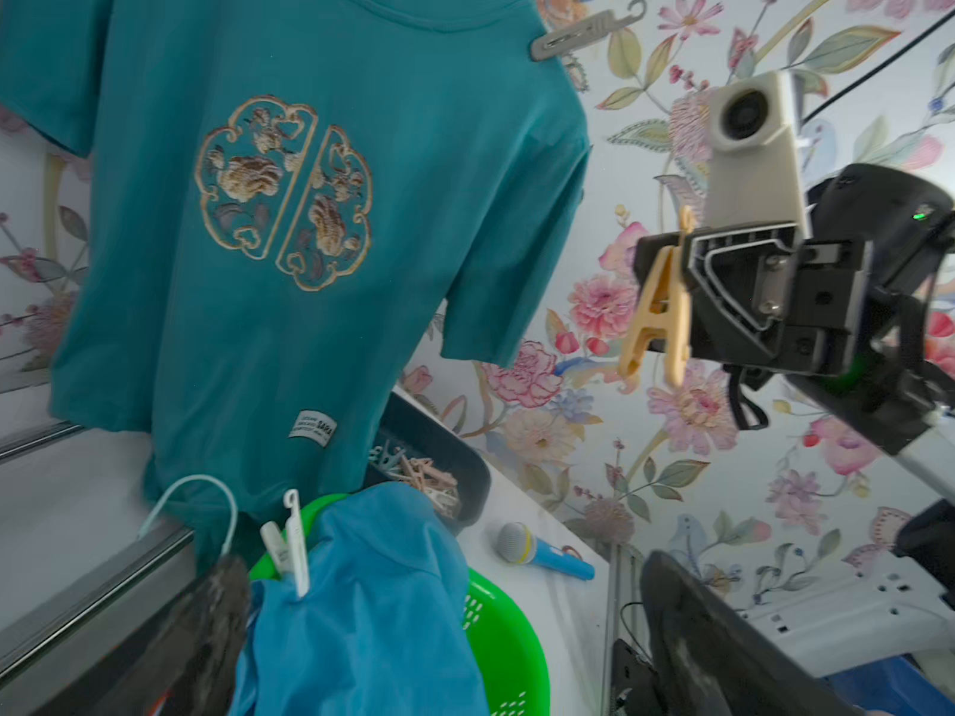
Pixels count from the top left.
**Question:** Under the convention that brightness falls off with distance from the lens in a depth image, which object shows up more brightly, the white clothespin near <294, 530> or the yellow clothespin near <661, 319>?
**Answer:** the yellow clothespin

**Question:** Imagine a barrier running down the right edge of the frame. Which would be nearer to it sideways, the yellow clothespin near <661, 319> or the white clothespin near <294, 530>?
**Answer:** the yellow clothespin

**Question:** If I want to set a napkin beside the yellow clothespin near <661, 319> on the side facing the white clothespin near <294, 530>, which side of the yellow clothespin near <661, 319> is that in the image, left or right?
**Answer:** left

